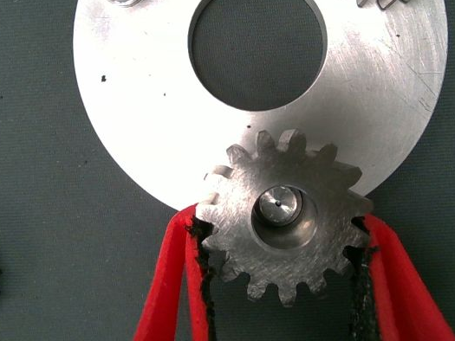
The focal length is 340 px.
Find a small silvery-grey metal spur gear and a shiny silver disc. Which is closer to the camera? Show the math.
Small silvery-grey metal spur gear: pixel (282, 209), depth ~ 9.1 cm
Shiny silver disc: pixel (165, 131), depth ~ 12.4 cm
Comparison: 9.1 < 12.4
Closer to the camera: small silvery-grey metal spur gear
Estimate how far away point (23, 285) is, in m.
0.134
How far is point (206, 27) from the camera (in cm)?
12.8
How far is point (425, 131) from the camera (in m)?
0.127
